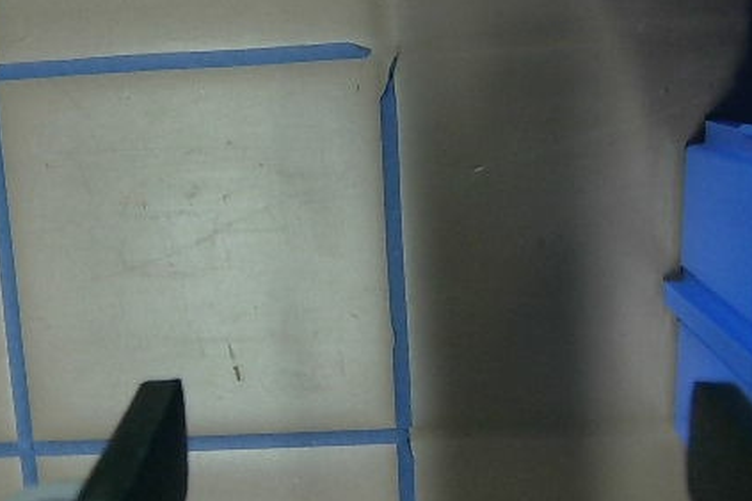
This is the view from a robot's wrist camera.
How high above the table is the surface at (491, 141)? 0 mm
